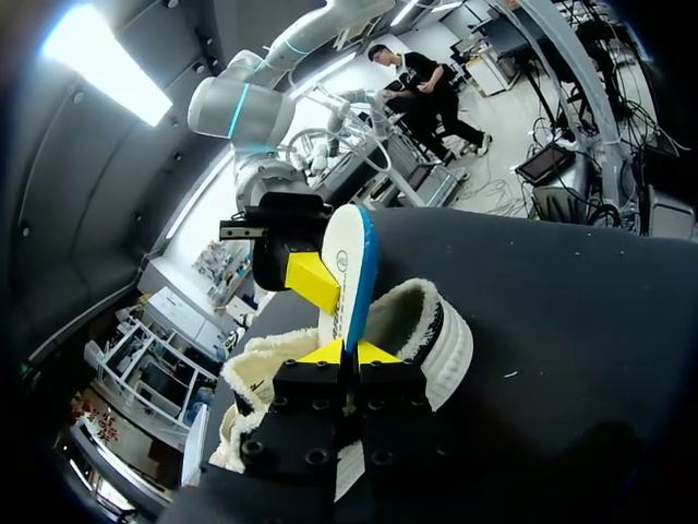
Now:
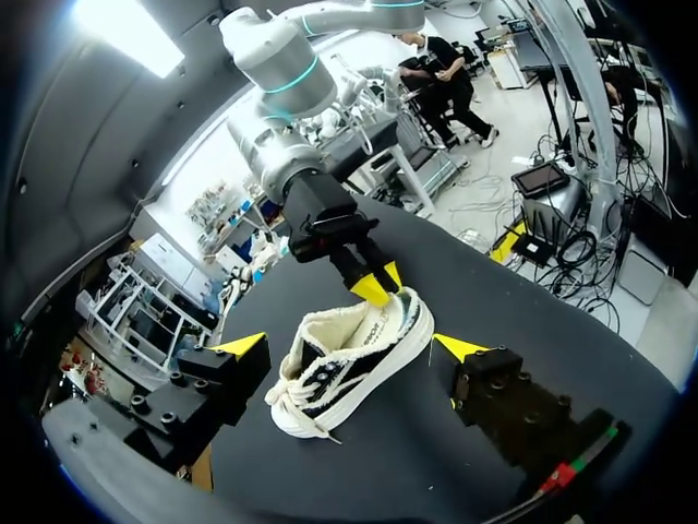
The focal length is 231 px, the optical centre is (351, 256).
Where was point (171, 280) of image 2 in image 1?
[182, 333]
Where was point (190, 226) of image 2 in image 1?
[198, 279]
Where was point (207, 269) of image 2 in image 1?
[219, 321]
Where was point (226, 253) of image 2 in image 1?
[236, 304]
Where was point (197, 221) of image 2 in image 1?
[205, 273]
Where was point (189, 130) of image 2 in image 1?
[188, 182]
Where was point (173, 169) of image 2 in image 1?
[177, 222]
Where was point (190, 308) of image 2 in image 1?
[204, 361]
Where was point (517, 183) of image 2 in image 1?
[522, 174]
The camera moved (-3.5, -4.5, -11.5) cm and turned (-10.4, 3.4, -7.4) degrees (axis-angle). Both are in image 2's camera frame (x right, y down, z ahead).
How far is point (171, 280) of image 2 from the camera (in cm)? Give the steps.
In image 1: (182, 333)
Lens distortion: too large to triangulate
Depth ≈ 296.5 cm
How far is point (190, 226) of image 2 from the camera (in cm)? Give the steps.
In image 1: (198, 279)
Lens distortion: too large to triangulate
Depth ≈ 381.6 cm
